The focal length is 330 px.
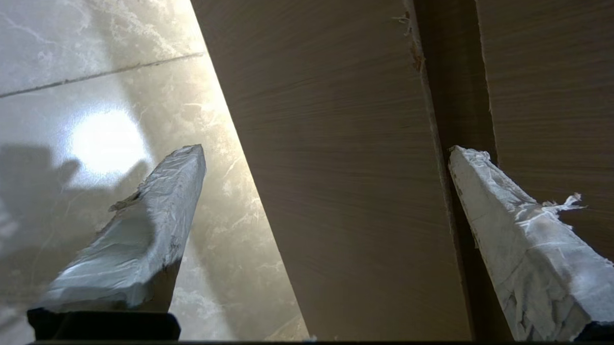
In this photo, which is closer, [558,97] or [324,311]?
[558,97]

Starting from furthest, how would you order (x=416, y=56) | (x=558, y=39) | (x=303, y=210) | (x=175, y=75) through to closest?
(x=175, y=75), (x=303, y=210), (x=416, y=56), (x=558, y=39)

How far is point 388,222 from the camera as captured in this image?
9.55 inches

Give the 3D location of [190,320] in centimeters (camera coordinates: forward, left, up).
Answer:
(58.1, 20.8, -26.5)

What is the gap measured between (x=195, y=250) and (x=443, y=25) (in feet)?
1.77

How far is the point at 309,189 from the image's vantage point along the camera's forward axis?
1.022 feet

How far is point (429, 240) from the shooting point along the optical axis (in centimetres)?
22.1

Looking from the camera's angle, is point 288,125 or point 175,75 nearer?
point 288,125

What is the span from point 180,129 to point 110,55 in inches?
5.76

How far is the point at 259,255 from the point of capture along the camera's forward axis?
0.66 metres

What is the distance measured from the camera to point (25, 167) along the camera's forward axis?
43.9 cm

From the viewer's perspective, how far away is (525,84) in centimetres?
14.0

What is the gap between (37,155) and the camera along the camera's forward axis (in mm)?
446

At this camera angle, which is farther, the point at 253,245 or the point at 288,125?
the point at 253,245

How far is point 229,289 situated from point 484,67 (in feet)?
1.94

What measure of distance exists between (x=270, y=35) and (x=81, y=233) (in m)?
0.42

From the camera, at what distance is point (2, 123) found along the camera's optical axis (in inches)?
16.66

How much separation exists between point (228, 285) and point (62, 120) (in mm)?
386

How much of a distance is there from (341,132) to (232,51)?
15.2 cm

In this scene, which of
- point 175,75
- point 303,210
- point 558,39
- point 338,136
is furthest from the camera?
point 175,75

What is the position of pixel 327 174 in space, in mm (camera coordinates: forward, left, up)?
(277, -17, -2)

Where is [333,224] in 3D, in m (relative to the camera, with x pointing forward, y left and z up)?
(0.301, -0.025, -0.048)

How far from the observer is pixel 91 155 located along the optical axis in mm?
482
